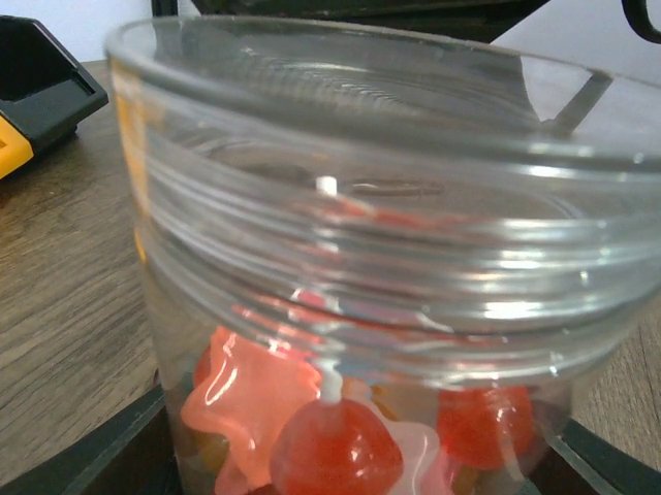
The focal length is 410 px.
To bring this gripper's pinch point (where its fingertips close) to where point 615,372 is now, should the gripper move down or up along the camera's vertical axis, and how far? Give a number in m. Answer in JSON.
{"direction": "down", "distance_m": 0.020}

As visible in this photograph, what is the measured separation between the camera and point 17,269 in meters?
0.186

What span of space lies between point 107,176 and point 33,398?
0.175 metres

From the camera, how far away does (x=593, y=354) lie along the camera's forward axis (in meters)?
0.203

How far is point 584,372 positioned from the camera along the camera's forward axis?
0.635 feet

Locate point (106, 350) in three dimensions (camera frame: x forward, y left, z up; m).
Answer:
(0.155, 0.088, -0.038)

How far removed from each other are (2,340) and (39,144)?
13.6cm

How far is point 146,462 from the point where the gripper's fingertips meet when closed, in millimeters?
46

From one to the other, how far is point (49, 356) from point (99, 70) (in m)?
0.469

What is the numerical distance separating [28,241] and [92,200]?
49mm

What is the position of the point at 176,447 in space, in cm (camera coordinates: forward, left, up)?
(6.5, 2.6, -3.2)

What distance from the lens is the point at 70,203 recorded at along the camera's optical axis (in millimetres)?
237

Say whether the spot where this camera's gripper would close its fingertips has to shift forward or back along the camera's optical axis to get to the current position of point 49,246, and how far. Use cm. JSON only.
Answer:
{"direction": "forward", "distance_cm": 10.7}

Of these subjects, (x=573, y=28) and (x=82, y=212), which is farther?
(x=573, y=28)

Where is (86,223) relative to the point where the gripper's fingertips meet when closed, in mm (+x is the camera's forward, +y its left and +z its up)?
(128, 139, 50)

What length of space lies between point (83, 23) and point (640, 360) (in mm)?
711

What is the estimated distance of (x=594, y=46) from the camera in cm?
47.0

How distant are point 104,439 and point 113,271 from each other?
0.492ft

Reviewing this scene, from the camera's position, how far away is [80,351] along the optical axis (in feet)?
0.504

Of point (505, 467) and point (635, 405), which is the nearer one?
point (505, 467)

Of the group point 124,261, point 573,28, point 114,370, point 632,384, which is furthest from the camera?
point 573,28

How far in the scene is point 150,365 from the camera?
153mm

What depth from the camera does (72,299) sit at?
175 millimetres

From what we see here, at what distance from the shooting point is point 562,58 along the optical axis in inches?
19.08

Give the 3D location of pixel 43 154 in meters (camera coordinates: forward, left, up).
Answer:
(0.286, 0.208, 0.069)

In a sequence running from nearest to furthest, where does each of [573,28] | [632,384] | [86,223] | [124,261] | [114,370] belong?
1. [114,370]
2. [632,384]
3. [124,261]
4. [86,223]
5. [573,28]

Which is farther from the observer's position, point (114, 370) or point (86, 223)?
point (86, 223)
